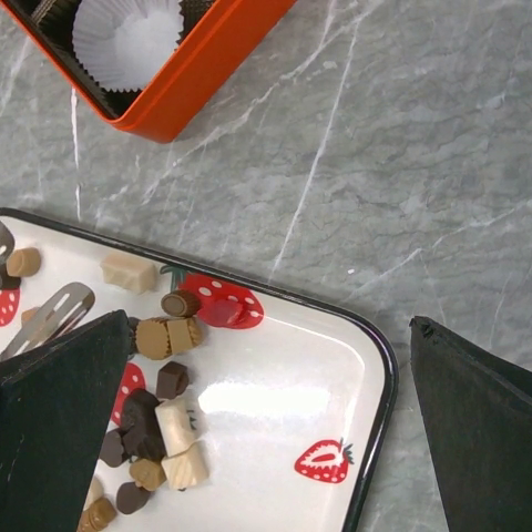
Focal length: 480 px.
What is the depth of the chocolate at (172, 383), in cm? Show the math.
True size: about 2.5 cm
Edge pixels: (172, 361), (172, 398)
Apparent size = 398 - 361 = 37 px
Distance = focal length * true size / apparent size = 480 * 2.5 / 37 = 32.4 cm
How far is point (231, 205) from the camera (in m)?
0.340
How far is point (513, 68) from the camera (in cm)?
28.8
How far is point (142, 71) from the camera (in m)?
0.336
